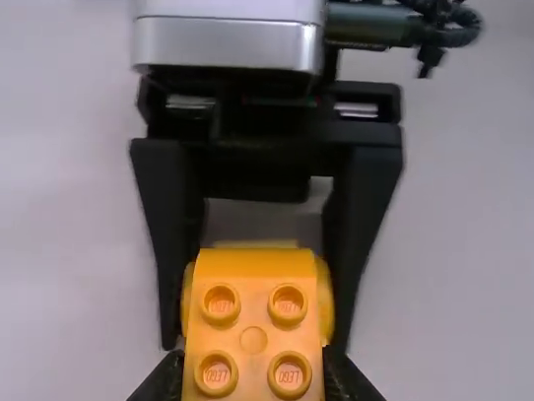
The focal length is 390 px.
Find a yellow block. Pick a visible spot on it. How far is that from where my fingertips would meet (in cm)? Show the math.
Where the fingertips would meet: pixel (257, 369), depth ≈ 9.5 cm
Yellow block: pixel (257, 305), depth ≈ 9.4 cm
Forward = object depth - fingertip depth = 9.4 - 9.5 = -0.1 cm
Right of the fingertips ≈ 0.0 cm
Down from the fingertips ≈ -1.6 cm
Straight-line distance = √(forward² + right² + down²) = √((-0.1)² + 0.0² + (-1.6)²) = 1.6 cm
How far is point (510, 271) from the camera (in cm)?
18.4
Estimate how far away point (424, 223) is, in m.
0.20
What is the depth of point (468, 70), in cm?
29.0
